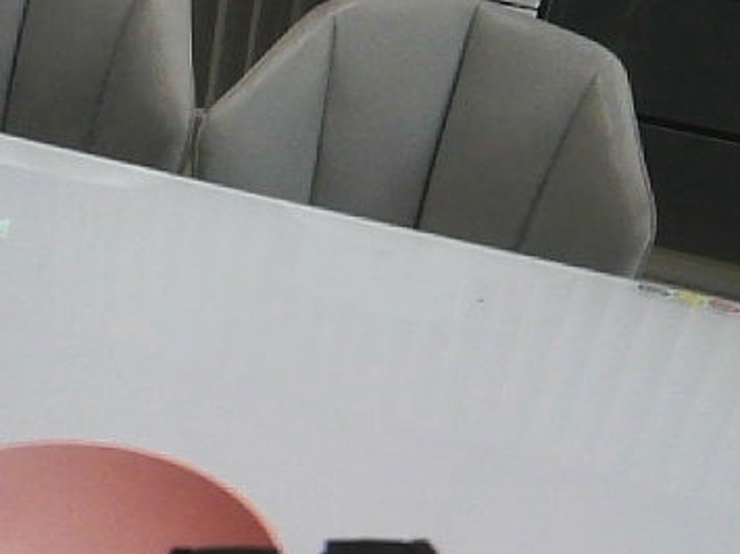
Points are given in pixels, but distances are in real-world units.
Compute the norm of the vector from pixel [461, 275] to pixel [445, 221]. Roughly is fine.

37 cm

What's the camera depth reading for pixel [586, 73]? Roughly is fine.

111 cm

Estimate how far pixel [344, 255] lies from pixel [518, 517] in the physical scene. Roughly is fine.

33 cm

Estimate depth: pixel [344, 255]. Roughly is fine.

79 cm

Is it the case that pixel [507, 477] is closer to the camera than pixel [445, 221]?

Yes

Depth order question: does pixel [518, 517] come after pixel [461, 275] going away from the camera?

No

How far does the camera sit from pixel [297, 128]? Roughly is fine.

112 cm

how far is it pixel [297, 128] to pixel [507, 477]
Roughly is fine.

67 cm

